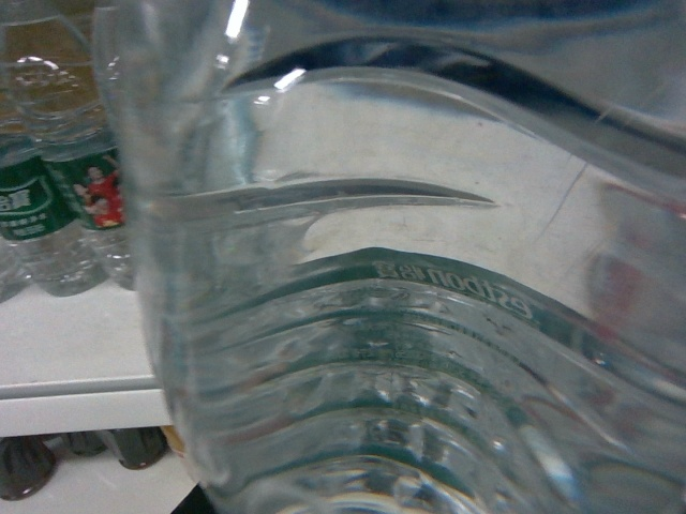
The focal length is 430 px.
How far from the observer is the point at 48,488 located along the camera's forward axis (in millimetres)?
536

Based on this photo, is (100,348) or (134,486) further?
(134,486)

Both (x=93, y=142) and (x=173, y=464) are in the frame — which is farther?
(x=173, y=464)

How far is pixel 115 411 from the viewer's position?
0.29m

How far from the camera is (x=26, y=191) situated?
0.982 ft

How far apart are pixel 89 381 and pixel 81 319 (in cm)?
7.3

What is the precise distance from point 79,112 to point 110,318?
6.17 inches

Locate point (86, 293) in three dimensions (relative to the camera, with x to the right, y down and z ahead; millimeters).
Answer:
(-229, 23, 367)

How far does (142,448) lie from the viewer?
524 mm

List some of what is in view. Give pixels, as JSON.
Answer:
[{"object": "clear ribbed water bottle", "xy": [406, 321]}]

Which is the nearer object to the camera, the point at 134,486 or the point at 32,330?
the point at 32,330

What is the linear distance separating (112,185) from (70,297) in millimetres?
130

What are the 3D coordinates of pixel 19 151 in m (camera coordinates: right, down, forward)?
(-0.225, -0.079, 0.287)

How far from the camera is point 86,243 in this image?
342 mm

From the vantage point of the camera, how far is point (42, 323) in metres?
0.34

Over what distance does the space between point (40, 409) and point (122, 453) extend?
0.27 meters

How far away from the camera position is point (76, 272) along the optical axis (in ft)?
1.15

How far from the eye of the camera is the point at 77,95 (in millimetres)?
267
